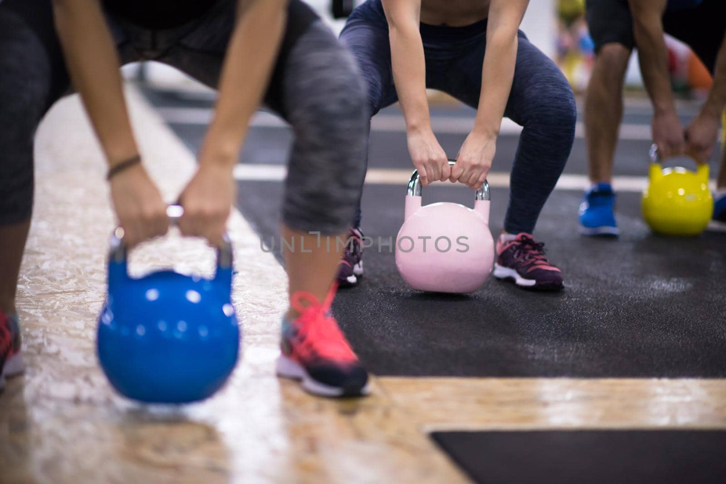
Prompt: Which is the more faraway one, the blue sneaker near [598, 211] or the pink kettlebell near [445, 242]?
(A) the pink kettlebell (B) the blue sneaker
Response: B

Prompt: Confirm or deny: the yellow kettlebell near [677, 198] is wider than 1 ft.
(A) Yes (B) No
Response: B

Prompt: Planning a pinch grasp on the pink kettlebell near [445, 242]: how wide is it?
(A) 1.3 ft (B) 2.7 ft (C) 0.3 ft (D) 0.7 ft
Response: D

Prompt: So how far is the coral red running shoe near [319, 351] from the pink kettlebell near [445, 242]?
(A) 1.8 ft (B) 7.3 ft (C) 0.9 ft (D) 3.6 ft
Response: A

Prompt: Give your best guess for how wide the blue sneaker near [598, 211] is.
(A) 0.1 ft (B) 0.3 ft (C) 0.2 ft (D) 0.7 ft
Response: B

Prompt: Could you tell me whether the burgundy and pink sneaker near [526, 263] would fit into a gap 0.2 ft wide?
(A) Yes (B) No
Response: B

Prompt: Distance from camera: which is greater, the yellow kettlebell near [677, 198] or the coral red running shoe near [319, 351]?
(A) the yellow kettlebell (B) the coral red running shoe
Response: A

